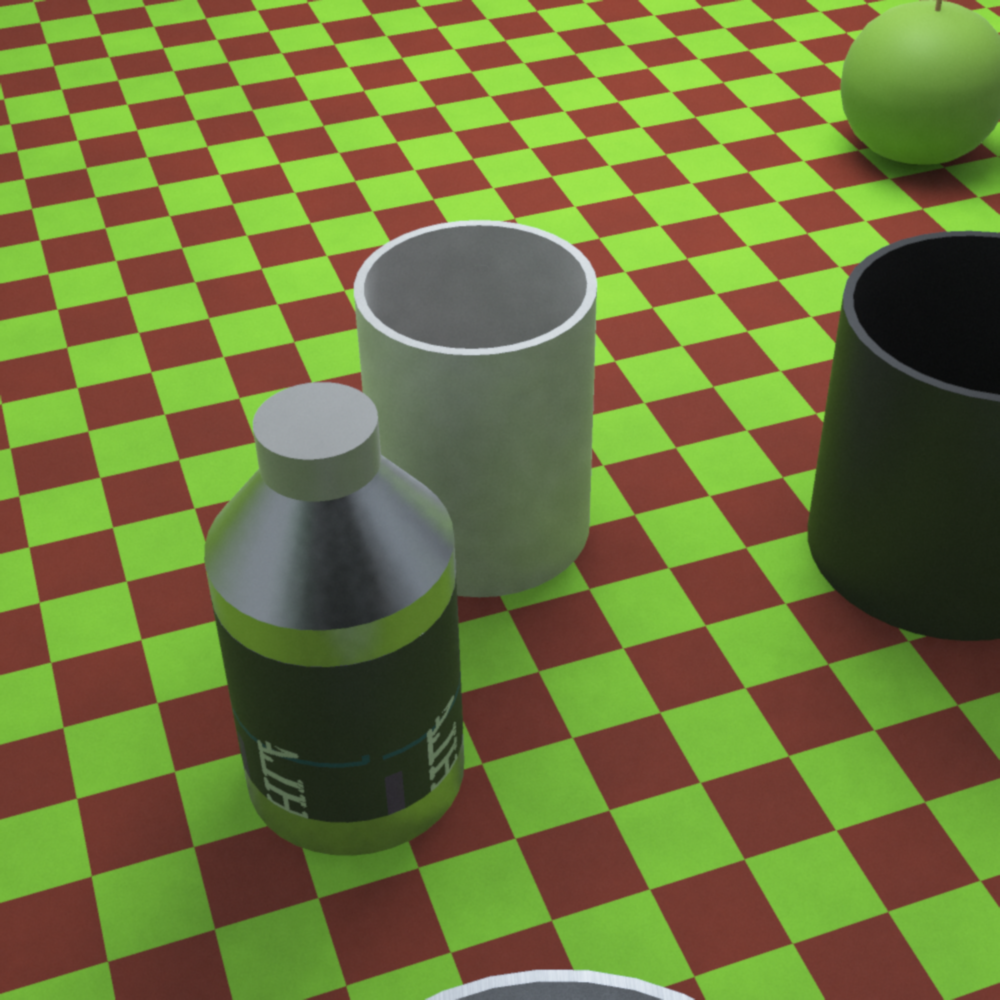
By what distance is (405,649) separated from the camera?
39.2 centimetres

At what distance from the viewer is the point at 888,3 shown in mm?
857

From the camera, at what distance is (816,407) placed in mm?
587

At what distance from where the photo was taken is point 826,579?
0.517 metres

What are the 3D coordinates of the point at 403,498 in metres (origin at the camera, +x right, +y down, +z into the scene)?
(-0.024, 0.000, 0.390)

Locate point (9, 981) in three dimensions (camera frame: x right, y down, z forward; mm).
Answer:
(-128, 126, 409)

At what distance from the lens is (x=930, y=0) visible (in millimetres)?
700

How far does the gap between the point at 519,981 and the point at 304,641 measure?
0.095 m

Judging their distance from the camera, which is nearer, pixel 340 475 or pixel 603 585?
pixel 340 475

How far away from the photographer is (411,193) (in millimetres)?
711

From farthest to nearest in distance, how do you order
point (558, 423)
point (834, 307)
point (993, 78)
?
point (993, 78), point (834, 307), point (558, 423)

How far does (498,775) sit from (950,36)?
0.405 meters

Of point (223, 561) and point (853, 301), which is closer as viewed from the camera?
point (223, 561)

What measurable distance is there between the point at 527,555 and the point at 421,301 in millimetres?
91

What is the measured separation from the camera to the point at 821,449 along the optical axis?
507mm

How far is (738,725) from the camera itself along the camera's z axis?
471 mm

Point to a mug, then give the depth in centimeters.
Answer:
[487,402], 46.1 centimeters

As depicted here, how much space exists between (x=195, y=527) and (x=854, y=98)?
1.183 feet
